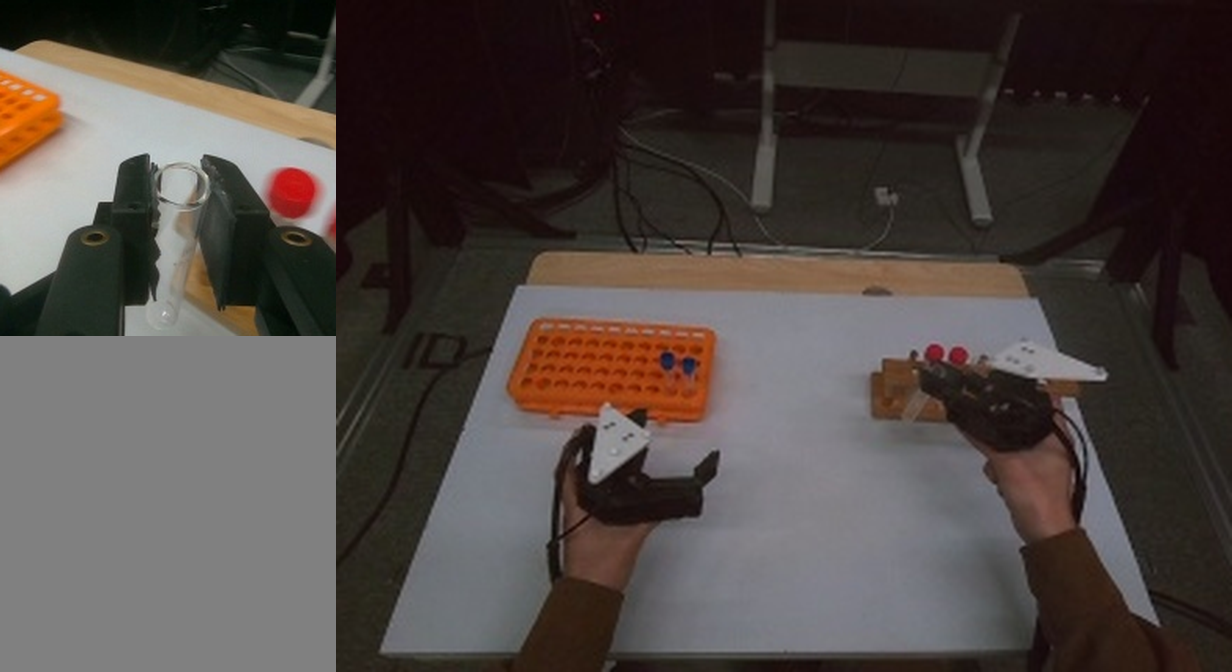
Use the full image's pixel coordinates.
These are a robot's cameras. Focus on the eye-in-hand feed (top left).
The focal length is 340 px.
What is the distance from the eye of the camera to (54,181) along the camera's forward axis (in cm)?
33.8

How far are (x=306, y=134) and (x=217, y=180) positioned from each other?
14.53 inches

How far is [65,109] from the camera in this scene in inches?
17.15

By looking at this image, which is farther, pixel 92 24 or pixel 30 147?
pixel 92 24

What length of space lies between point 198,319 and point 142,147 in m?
0.193

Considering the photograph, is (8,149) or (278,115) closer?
(8,149)

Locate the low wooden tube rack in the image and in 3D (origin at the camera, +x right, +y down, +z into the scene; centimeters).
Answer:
[240, 318], at (4.6, 9.5, 22.2)

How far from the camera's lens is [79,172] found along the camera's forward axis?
1.138ft

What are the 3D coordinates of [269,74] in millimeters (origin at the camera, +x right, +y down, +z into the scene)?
(501, -465, 1752)

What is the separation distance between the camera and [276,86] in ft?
5.489

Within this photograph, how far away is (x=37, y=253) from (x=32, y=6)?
4.709 ft

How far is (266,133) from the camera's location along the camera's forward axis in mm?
387

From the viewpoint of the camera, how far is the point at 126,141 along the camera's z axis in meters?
0.384

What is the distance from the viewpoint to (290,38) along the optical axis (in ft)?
6.719

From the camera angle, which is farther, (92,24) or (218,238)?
(92,24)

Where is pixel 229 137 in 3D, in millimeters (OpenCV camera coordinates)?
(67, -33, 383)

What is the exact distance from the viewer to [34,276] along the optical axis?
0.853 ft

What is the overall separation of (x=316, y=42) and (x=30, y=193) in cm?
206.8
